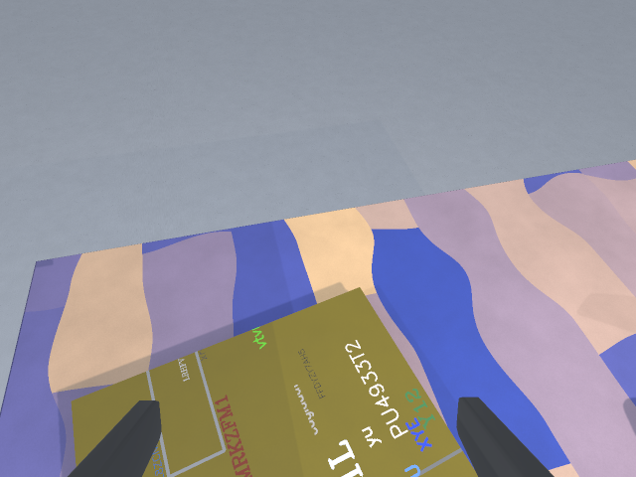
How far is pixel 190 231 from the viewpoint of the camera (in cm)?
134.9

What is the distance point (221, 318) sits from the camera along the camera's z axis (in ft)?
0.897

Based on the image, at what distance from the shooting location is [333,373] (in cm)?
24.2

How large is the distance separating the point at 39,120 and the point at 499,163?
6.408 feet

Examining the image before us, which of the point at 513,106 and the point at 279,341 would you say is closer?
the point at 279,341

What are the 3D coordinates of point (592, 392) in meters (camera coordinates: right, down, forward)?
(0.170, 0.095, 0.248)

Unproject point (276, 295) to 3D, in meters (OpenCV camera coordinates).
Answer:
(-0.030, 0.041, 0.286)

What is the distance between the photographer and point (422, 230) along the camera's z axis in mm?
330

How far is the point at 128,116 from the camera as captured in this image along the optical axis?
1.764m

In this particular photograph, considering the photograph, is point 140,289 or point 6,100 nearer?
point 140,289

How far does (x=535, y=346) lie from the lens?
266mm

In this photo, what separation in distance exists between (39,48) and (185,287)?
2.557m

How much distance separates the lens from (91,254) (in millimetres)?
305

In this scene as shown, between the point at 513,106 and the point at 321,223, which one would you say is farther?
the point at 513,106

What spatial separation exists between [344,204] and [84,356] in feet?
4.055

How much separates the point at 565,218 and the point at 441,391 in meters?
0.201

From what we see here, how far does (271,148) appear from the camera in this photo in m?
1.646
